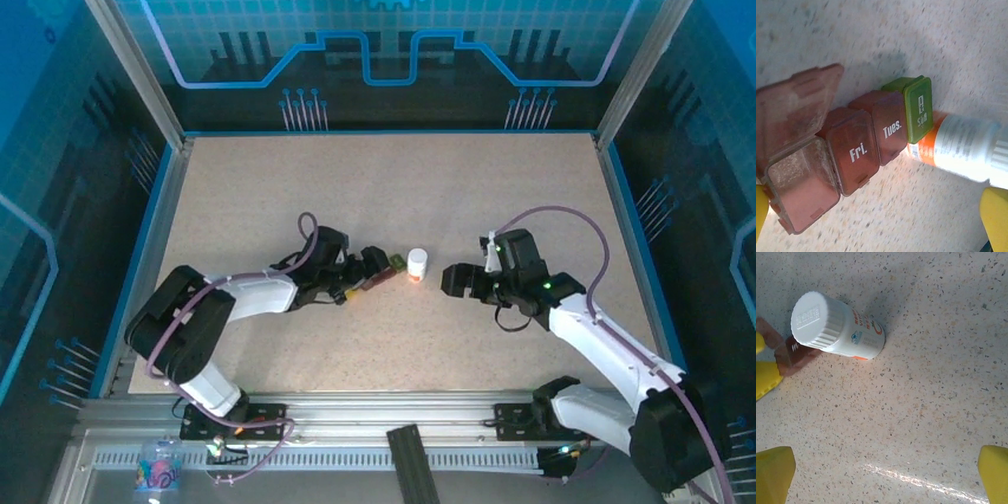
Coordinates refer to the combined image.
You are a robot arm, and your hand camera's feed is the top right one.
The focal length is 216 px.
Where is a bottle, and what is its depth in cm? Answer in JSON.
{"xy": [969, 149], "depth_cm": 13.8}
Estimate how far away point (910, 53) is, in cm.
16.3
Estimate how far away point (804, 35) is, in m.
0.101
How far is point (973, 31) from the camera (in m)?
0.239
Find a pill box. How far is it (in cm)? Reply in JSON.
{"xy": [853, 152], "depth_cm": 10.5}
